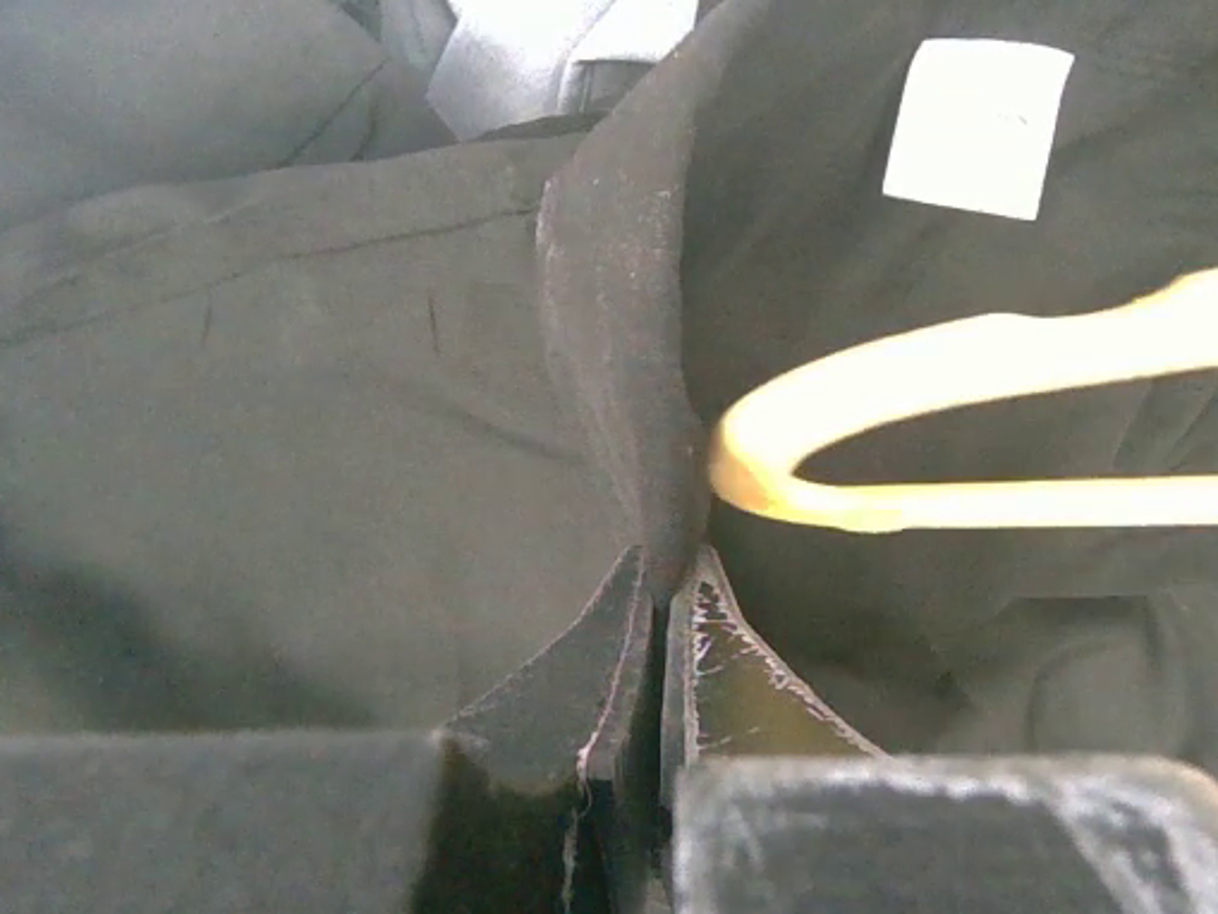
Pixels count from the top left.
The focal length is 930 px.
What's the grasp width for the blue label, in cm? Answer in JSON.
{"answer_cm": null}

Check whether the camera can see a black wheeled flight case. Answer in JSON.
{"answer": false}

